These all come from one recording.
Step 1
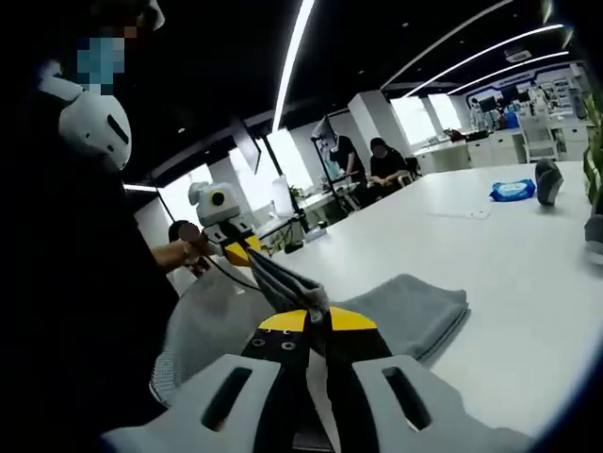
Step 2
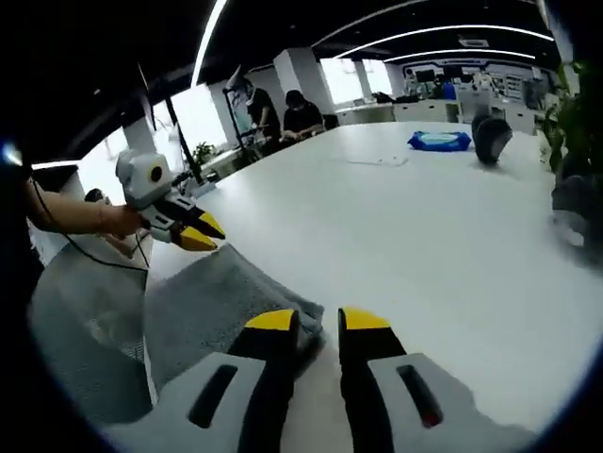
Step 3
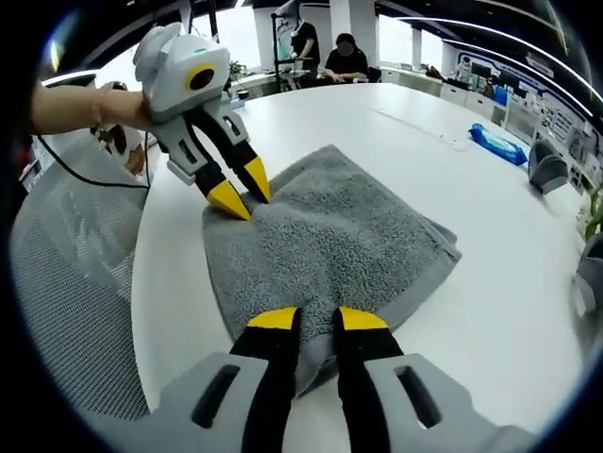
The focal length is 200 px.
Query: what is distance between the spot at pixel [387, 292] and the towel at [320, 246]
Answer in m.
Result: 0.06
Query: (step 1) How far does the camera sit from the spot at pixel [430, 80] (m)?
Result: 3.98
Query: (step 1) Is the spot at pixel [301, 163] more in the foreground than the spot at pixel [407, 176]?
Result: No.
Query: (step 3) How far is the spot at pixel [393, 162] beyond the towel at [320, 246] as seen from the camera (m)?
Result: 0.12
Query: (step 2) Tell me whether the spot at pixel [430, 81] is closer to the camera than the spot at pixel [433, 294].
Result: No.
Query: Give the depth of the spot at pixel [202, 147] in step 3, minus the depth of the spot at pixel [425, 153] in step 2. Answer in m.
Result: -0.26
